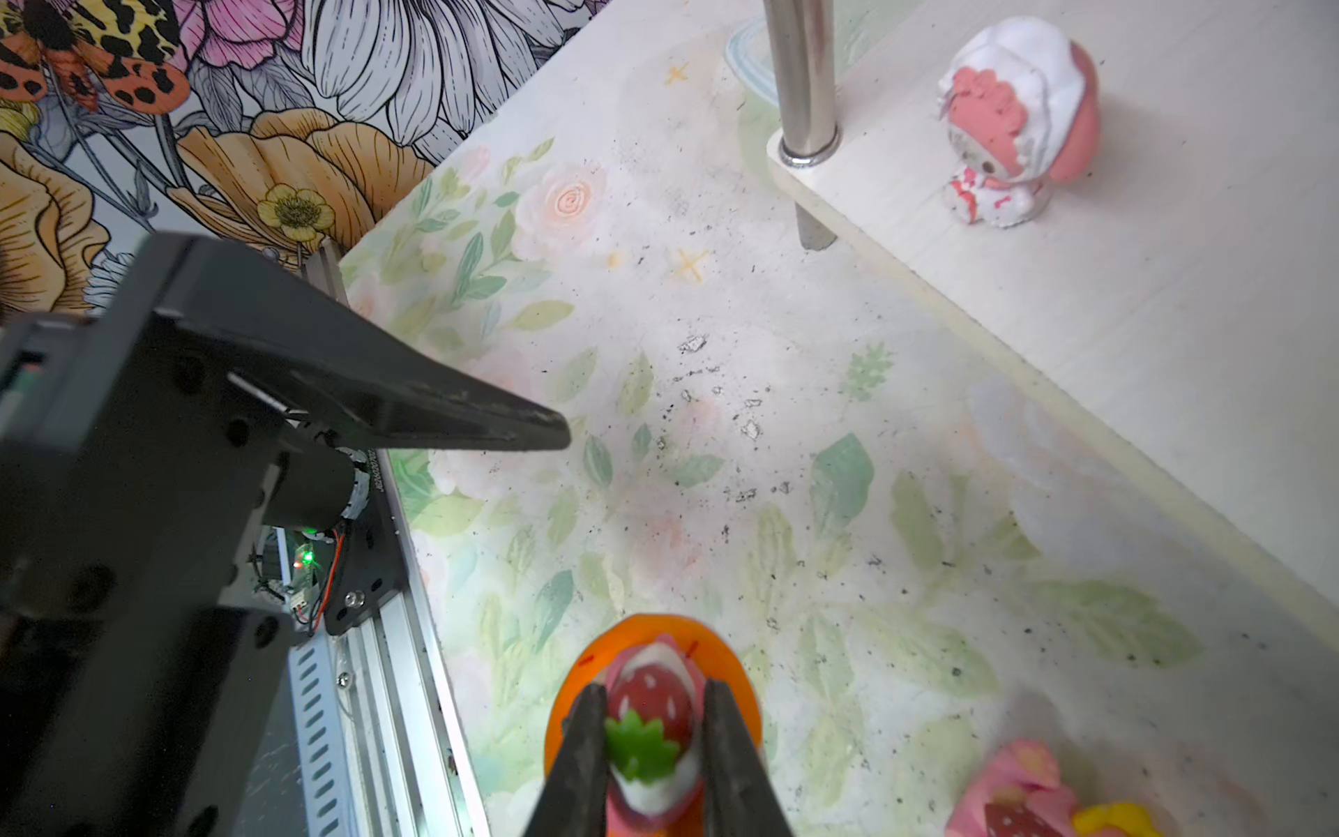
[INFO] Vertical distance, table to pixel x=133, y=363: 22 cm
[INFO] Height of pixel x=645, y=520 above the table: 0 cm
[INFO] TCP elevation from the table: 16 cm
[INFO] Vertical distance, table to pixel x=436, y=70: 4 cm
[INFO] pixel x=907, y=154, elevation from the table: 7 cm
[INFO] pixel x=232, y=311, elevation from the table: 22 cm
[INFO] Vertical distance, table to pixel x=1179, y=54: 6 cm
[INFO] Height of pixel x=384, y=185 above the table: 0 cm
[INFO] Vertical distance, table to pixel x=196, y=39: 16 cm
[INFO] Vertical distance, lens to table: 26 cm
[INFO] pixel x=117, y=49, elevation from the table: 18 cm
